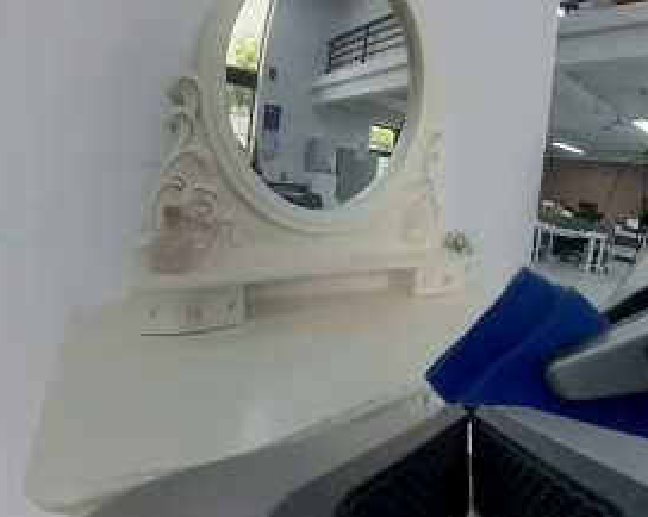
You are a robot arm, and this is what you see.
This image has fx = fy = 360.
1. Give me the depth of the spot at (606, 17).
I'd say 200.7 cm.
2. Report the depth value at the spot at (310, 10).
About 71.1 cm.
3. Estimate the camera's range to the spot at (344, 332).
About 66.8 cm.
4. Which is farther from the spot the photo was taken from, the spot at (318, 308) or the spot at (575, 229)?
The farther one is the spot at (575, 229).
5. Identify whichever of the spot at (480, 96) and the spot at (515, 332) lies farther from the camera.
The spot at (480, 96) is the more distant one.
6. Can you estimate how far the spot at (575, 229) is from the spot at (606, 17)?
I get 331.1 cm.
